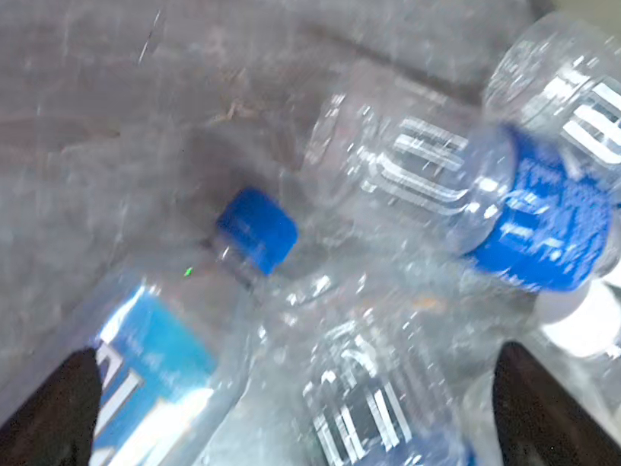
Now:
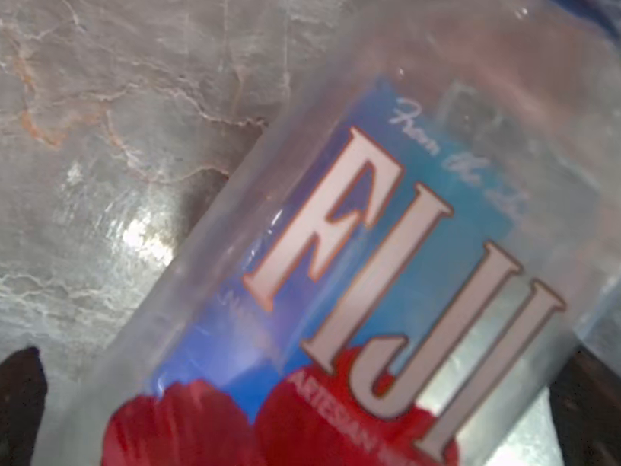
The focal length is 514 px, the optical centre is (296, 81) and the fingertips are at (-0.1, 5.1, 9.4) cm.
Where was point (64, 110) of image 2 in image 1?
out of view
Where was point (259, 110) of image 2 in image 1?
[41, 336]
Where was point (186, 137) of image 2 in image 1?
out of view
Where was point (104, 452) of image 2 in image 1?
out of view
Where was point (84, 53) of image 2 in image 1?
out of view
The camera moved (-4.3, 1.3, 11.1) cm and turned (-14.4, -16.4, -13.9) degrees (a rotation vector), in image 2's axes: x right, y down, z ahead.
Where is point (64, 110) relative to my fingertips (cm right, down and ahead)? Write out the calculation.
Same point in image 1: out of view, so can't triangulate
Depth ≈ 14.5 cm
Right of the camera = (x - centre x) * depth / focal length = (64 - 296) * 14.5 / 514 = -6.5 cm
Down from the camera = (y - centre y) * depth / focal length = (110 - 81) * 14.5 / 514 = 0.8 cm
From the fingertips = (right, down, depth) - fingertips = (-6.5, 0.8, 14.5) - (-0.1, 5.1, 9.4) = (-6.4, -4.3, 5.1) cm
Would closing now pinch that exact spot? no
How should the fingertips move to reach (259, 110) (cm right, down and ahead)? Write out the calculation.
Same point in image 1: (41, 336)
Lens distortion: small
Without the rotation = (41, 336) rotated by (14.4, 16.4, 13.9) degrees = (186, 135)
Parallax in x = 186 - 259 = -73 px
Pixels from centre = 186 - 296 = -110 px
Depth = (focal length * move right - pixels from centre * move ahead) / parallax = (514 * (-4.3) - (-110) * 11.1) / (-73) = (-2210.2 - (-1221)) / (-73) = -989.2 / (-73) = 13.6 cm
Right of the camera = (x - centre x) * depth / focal length = (259 - 296) * 13.6 / 514 = -1.0 cm
Down from the camera = (y - centre y) * depth / focal length = (110 - 81) * 13.6 / 514 = 0.8 cm
From the fingertips = (right, down, depth) - fingertips = (-1.0, 0.8, 13.6) - (-0.1, 5.1, 9.4) = (-0.9, -4.3, 4.2) cm
Would closing now pinch that exact spot? no
